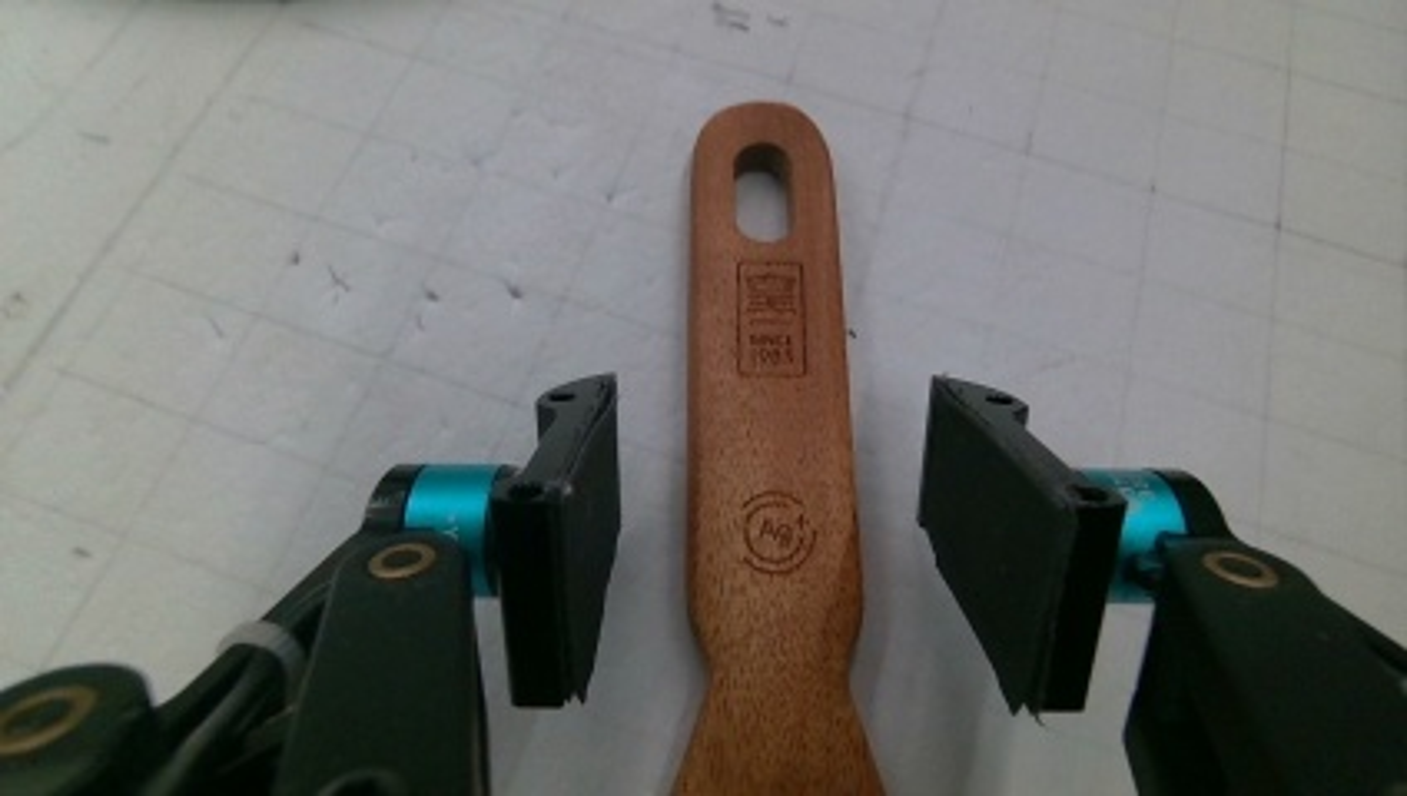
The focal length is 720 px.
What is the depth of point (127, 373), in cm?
11.7
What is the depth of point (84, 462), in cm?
11.2
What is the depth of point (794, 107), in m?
0.130
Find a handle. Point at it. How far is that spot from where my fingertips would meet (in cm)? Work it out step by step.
Where the fingertips would meet: at (765, 445), depth ≈ 11.4 cm
Handle: at (778, 741), depth ≈ 9.7 cm
Ahead = object depth − fingertip depth = 9.7 − 11.4 = -1.7 cm
Right of the fingertips ≈ 0.0 cm
Down from the fingertips ≈ 3.9 cm
Total distance = √(ahead² + right² + down²) = √((-1.7)² + 0.0² + 3.9²) = 4.3 cm
